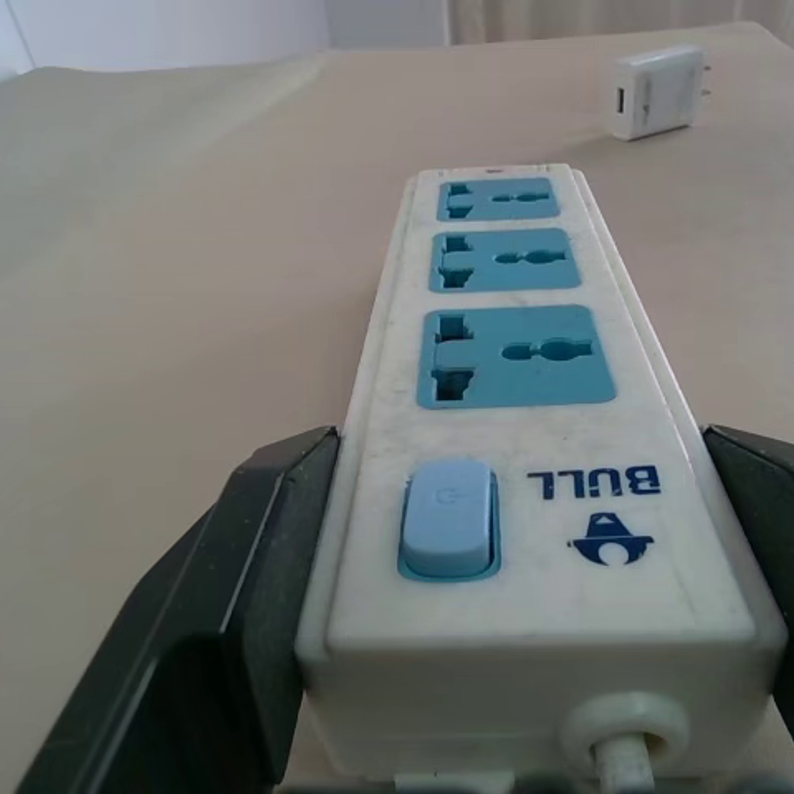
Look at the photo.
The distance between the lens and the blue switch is 8.1 centimetres.
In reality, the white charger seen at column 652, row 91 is 5.3 centimetres wide.
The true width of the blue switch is 1.1 centimetres.
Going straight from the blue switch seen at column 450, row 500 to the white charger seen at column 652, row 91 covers 30.6 centimetres.
